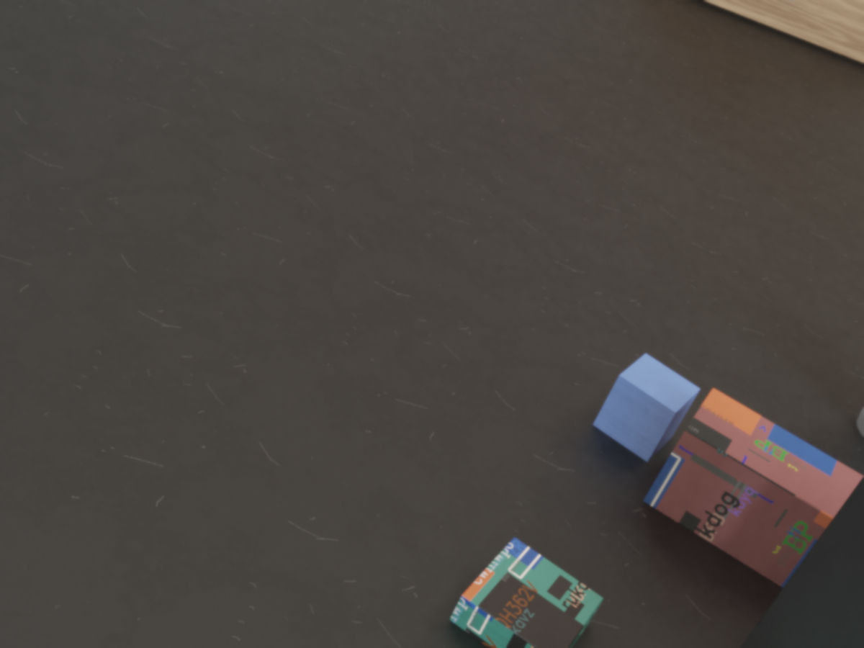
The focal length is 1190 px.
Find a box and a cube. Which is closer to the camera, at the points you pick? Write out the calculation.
Box: at (525, 603), depth ≈ 71.9 cm
Cube: at (646, 407), depth ≈ 90.8 cm
Depths: 71.9 < 90.8
Answer: box
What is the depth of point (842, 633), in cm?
60.6
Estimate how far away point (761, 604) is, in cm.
83.0
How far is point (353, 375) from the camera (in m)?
0.887
